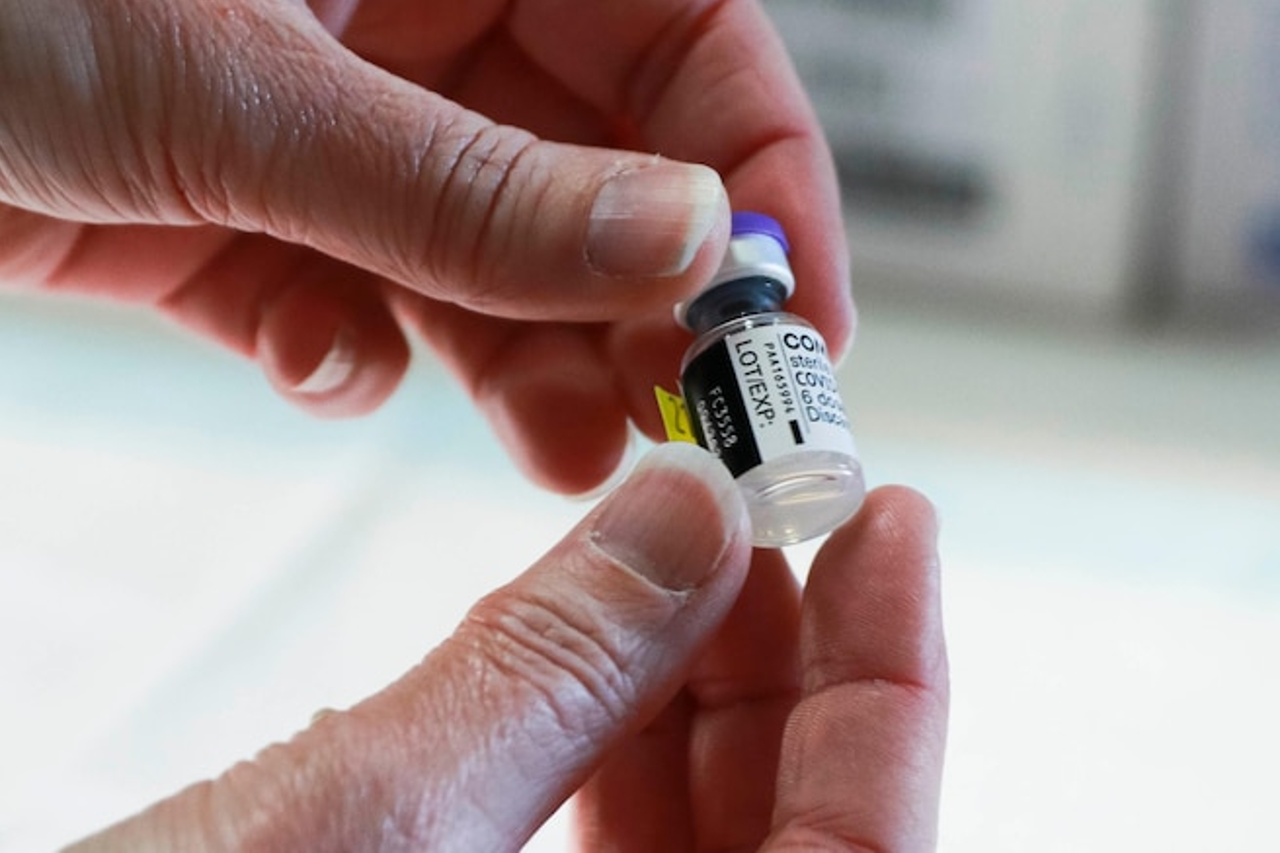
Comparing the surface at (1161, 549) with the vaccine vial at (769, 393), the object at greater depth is the surface at (1161, 549).
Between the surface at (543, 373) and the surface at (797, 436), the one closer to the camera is the surface at (797, 436).
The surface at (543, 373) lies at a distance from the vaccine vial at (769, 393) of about 6.3 cm.
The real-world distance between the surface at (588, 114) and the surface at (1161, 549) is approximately 9.9 cm.
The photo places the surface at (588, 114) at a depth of 33.6 cm.
